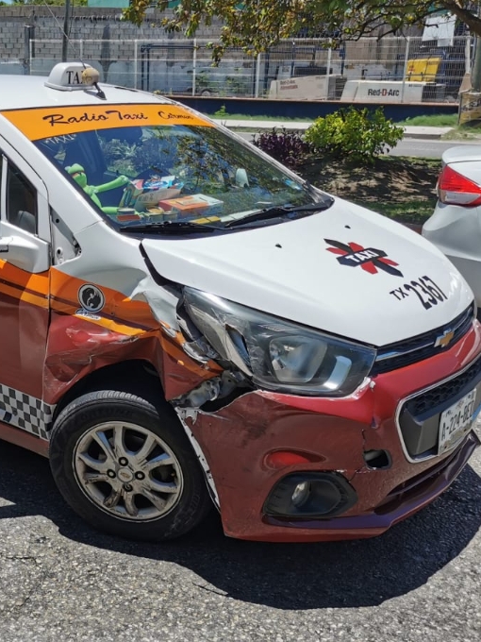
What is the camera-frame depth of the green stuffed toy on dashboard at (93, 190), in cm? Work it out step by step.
Edges: (65, 168), (129, 182)
Real size across the line of sight ≈ 27.1 cm
Size in pixels = √((129 − 65)² + (182 − 168)²) = 66 px
Focal length ≈ 890 px
Depth = focal length × real size ÷ size in pixels = 890 × 27.1 ÷ 66 = 365.4 cm
